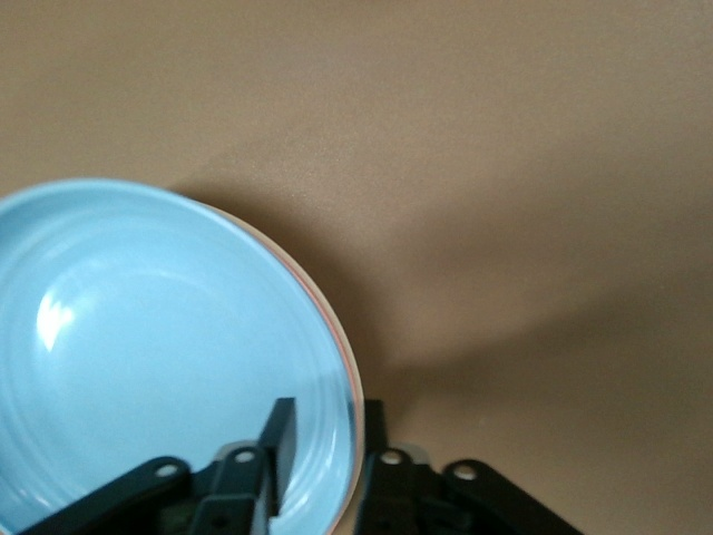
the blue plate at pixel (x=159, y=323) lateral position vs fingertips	left by 83 mm
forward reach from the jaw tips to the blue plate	44 mm
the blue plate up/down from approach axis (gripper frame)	up by 29 mm
